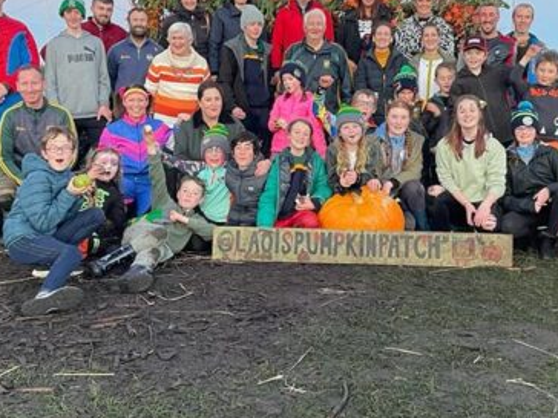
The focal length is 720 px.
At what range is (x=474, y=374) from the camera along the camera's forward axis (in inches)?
149

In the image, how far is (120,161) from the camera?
6717 millimetres

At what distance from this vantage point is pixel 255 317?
4.70 meters

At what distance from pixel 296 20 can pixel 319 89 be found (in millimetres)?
1159

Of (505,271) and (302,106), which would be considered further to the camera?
(302,106)

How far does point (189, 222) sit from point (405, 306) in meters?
2.10

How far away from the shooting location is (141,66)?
25.6 ft

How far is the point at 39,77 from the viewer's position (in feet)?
21.9

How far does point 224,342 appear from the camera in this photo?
4.30m

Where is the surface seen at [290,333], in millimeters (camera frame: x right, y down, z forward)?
(73, 746, 4425)

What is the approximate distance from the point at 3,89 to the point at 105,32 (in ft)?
5.04

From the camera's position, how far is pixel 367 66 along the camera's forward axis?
7.54 metres

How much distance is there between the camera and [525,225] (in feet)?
20.6

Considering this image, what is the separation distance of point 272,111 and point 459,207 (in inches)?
82.6

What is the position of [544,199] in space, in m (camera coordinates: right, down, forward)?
(2.31, -0.08, 6.14)

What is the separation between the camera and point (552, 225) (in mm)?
6134

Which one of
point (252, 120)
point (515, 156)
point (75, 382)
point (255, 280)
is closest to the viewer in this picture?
point (75, 382)

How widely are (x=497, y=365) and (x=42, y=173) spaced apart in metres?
3.46

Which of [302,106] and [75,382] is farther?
[302,106]

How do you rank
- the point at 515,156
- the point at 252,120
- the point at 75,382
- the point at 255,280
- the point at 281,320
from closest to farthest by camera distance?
the point at 75,382 → the point at 281,320 → the point at 255,280 → the point at 515,156 → the point at 252,120

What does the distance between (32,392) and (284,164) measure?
10.7 feet

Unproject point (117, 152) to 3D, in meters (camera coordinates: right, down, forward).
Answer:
(-1.45, -0.51, 6.57)

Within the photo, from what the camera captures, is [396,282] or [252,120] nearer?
[396,282]
